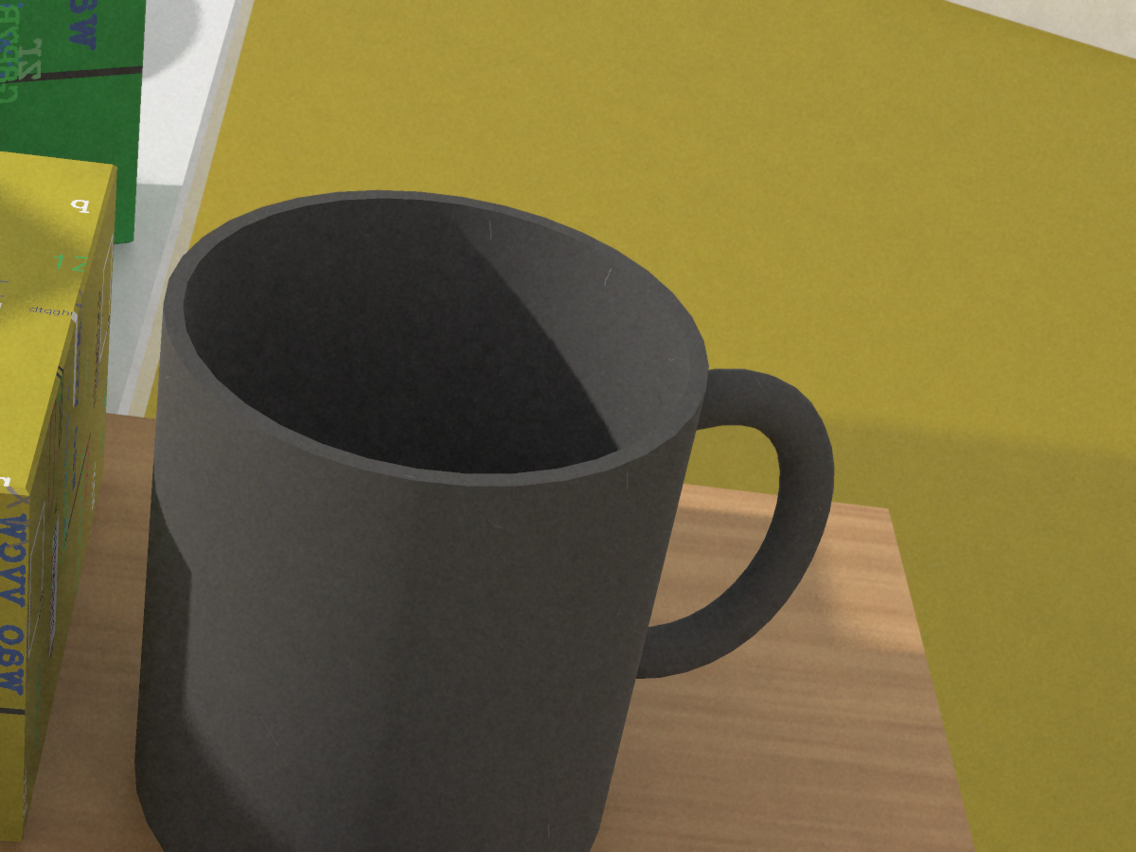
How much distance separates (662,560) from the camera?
33.9 centimetres

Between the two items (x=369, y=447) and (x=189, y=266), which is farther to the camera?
(x=369, y=447)

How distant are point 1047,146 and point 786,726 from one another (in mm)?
2349

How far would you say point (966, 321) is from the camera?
2.222 meters

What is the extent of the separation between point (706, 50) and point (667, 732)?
2.391m

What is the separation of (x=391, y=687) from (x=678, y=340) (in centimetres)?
7.6

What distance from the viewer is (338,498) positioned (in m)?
0.295

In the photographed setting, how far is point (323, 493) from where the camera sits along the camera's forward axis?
295 millimetres

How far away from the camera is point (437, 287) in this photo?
0.370 meters

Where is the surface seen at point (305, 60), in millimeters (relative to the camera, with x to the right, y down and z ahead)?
(-322, -448, 2491)

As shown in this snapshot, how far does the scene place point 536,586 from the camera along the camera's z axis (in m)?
0.307

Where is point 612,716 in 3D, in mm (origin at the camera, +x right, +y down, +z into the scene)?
(7, 49, 346)

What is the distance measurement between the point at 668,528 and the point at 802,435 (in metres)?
0.039

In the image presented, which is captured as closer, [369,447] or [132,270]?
[369,447]

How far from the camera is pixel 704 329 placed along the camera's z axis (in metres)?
2.114

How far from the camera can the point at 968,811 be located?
1.575m

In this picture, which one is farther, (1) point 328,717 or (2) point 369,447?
(2) point 369,447

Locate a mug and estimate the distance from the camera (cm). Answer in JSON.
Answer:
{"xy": [419, 589], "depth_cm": 30.2}
